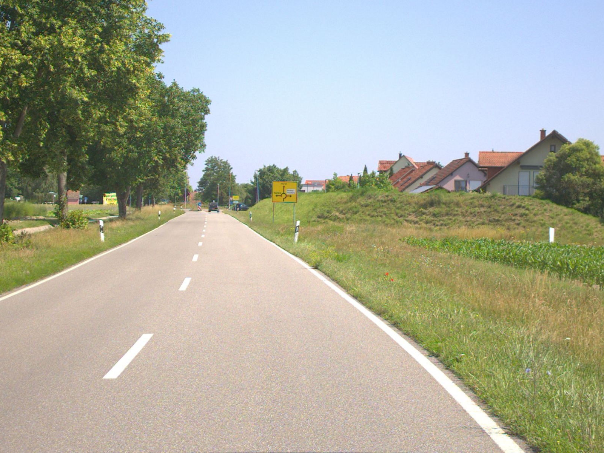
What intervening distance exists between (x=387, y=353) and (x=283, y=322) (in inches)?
149

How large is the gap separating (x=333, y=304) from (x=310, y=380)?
852 cm

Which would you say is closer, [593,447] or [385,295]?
[593,447]

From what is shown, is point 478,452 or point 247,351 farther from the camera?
point 247,351

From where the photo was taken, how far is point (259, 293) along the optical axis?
22265 mm

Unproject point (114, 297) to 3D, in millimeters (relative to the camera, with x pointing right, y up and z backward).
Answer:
(-3124, -1171, -21543)

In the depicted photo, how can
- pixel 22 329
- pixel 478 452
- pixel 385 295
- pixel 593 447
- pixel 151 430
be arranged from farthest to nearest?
pixel 385 295 → pixel 22 329 → pixel 151 430 → pixel 478 452 → pixel 593 447

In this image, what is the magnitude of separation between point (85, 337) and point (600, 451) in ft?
29.7

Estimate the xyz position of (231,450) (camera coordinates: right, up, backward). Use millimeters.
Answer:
(-436, -1384, -8030)

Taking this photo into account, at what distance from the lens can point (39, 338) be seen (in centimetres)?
1504

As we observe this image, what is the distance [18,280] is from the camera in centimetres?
2389

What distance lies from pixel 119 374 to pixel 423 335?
444 cm

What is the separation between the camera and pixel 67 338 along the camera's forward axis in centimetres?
1507

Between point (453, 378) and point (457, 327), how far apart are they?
265 cm

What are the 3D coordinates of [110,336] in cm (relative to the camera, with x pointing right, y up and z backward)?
(-226, -129, -1522)

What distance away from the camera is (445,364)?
1246 cm

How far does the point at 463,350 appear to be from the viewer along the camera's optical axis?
40.5 feet

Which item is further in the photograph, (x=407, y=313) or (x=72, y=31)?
(x=72, y=31)

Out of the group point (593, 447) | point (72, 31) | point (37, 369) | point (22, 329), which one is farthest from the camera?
point (72, 31)

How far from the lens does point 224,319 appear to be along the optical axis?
56.8 feet

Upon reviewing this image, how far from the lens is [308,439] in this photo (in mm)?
8415

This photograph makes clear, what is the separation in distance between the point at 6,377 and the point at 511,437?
5.07 metres

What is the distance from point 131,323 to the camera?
55.2 ft
